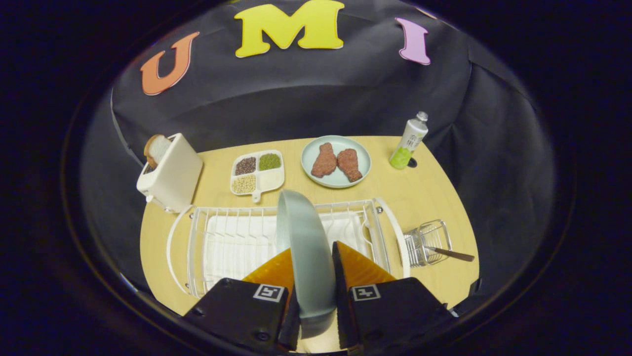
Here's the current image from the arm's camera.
Determine the physical width of the pale plate at (334,181). 20.9 centimetres
